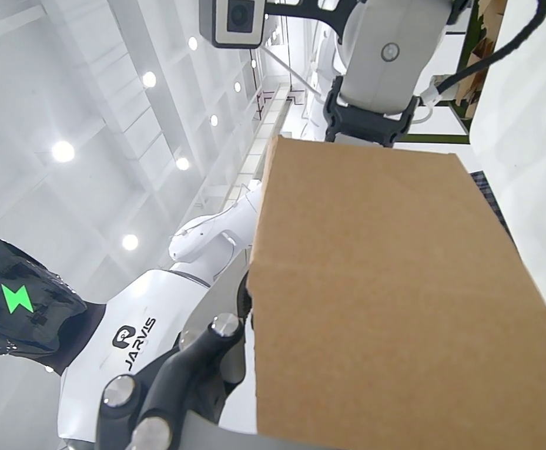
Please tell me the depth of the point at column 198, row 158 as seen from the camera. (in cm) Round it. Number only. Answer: 541
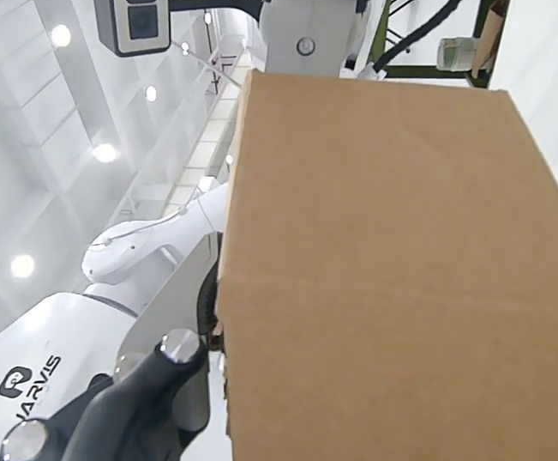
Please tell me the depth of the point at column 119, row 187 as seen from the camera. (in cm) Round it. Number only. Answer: 537
